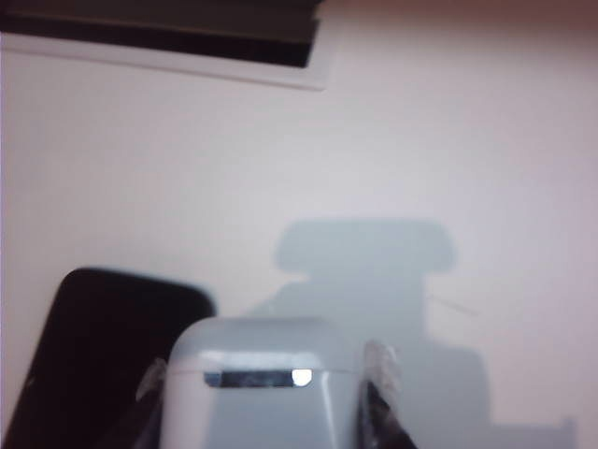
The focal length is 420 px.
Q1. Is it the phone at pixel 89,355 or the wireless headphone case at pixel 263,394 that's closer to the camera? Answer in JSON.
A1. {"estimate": "wireless headphone case"}

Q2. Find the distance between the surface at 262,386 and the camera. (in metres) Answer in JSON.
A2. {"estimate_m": 0.091}

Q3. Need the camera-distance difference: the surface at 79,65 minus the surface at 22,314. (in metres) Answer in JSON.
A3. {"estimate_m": 0.055}

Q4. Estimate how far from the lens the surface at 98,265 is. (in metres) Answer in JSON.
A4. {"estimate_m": 0.232}

